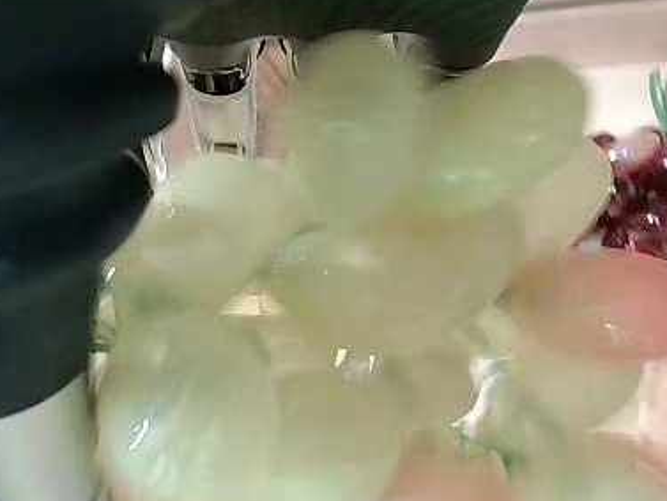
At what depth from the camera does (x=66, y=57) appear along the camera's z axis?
0.170ft

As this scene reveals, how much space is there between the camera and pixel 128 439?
0.06 m

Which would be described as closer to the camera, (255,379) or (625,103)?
(255,379)

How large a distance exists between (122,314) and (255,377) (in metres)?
0.02

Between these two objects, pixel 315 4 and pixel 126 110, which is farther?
pixel 315 4

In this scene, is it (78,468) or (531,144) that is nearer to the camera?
(78,468)

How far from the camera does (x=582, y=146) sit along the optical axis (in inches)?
4.22

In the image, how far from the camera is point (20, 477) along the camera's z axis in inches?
2.34

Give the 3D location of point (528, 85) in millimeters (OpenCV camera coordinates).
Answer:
(29, -24, 95)

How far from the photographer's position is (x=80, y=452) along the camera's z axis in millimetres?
62

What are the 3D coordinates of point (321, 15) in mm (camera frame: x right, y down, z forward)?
(-2, -32, 86)

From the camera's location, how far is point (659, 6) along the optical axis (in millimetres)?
400

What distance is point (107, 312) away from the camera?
0.07 meters

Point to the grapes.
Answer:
(352, 337)

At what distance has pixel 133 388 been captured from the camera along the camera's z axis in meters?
0.06

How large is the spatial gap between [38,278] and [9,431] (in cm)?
2.0

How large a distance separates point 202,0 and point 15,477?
5.8cm

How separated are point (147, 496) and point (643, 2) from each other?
437 mm
